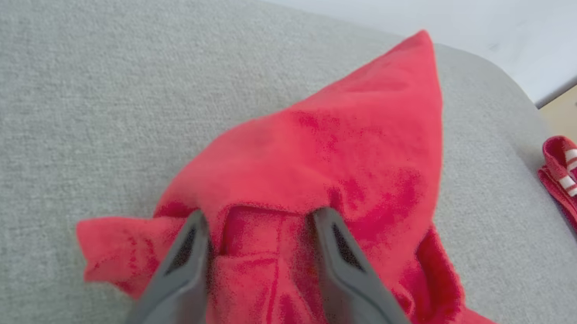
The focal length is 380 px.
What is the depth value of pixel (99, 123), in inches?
6.2
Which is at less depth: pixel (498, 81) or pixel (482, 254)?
pixel (482, 254)
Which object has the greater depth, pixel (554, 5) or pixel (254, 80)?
pixel (554, 5)
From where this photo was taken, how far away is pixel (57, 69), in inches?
6.5
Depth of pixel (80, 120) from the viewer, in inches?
6.1
